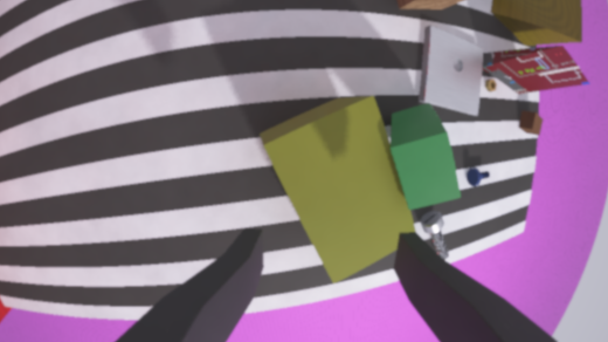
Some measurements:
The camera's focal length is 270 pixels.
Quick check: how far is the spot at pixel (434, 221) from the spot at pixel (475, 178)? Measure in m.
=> 0.066
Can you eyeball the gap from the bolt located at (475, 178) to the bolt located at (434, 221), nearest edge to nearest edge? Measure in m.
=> 0.049
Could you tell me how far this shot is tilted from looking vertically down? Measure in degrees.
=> 18
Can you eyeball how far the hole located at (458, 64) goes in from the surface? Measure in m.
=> 0.005
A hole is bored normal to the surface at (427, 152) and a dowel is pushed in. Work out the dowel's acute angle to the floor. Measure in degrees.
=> 58
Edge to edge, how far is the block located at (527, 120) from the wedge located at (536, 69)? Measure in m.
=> 0.022
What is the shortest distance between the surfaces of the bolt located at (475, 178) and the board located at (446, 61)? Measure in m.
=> 0.054
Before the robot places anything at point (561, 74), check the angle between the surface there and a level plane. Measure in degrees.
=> 80
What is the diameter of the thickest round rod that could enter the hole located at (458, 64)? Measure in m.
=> 0.014
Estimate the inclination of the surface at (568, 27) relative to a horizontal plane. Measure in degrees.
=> 49
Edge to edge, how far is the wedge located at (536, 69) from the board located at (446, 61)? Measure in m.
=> 0.008
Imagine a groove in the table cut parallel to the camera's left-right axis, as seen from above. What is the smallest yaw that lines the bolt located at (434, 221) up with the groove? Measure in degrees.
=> 59
